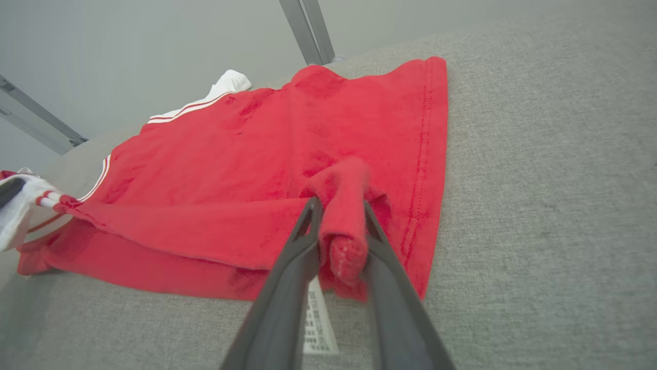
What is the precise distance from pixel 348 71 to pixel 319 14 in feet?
1.112

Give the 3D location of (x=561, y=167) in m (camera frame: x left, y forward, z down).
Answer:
(-0.134, 0.143, -0.010)

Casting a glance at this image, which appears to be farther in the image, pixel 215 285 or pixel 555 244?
pixel 215 285

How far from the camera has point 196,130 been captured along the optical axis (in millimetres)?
289

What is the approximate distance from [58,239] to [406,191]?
12.94 inches

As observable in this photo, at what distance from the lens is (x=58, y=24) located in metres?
0.589

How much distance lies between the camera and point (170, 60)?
2.124 ft

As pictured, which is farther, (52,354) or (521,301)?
(52,354)

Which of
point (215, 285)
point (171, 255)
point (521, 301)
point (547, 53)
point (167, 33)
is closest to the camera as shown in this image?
point (521, 301)

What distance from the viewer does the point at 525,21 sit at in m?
0.247

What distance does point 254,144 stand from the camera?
0.236 metres

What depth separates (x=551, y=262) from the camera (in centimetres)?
11.8

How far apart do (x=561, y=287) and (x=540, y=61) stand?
0.602ft

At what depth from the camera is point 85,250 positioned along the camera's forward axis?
0.222 m

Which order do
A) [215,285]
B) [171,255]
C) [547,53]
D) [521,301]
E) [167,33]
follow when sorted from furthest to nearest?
1. [167,33]
2. [547,53]
3. [171,255]
4. [215,285]
5. [521,301]

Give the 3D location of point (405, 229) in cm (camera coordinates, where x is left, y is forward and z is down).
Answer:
(-4.4, 14.4, 2.6)

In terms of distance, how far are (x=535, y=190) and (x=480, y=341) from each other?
0.285ft

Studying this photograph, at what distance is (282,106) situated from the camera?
0.261m

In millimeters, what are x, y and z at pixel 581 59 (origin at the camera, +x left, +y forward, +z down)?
(-197, 188, -97)

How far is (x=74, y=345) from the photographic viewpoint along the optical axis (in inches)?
7.08

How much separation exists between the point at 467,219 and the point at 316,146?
0.358 feet

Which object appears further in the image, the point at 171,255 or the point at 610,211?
the point at 171,255

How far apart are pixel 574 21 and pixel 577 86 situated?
108mm
